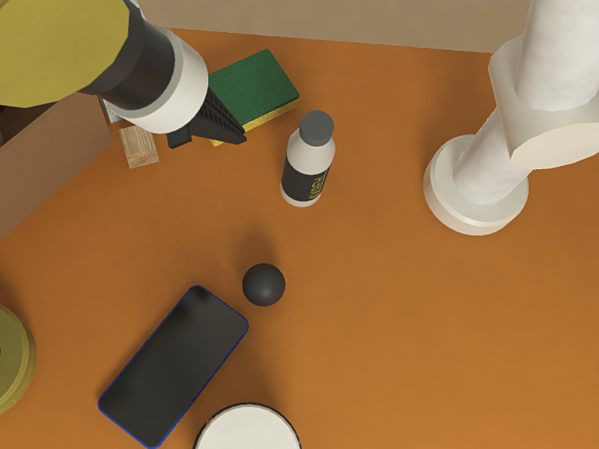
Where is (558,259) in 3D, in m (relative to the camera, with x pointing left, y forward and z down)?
(-0.281, 0.702, 0.038)

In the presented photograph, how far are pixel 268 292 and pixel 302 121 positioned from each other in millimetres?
166

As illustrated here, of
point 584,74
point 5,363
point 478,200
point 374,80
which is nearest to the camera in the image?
point 584,74

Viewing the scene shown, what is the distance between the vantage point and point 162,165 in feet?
2.272

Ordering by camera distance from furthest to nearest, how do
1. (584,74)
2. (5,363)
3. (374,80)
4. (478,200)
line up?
(374,80)
(478,200)
(5,363)
(584,74)

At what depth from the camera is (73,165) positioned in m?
0.660

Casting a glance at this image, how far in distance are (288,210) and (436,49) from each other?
0.282 metres

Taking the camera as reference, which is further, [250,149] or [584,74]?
[250,149]

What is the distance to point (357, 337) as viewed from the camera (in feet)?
2.127

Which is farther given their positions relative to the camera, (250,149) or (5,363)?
(250,149)

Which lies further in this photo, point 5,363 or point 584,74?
point 5,363

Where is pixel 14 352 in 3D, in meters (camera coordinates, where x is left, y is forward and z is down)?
(0.254, 0.576, 0.114)

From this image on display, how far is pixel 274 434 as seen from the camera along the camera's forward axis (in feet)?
1.645

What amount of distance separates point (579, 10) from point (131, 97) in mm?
276

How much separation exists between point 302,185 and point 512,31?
0.650 meters

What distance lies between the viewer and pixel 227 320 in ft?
2.076

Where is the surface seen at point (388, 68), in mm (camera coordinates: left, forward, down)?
(-105, 766, -185)

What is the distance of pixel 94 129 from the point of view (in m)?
0.645

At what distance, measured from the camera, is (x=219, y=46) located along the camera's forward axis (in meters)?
0.752

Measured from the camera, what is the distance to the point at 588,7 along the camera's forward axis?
1.240 feet

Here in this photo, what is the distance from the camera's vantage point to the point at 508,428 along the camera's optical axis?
632 millimetres

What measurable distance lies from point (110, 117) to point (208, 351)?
0.895ft

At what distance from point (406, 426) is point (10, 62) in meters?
0.481
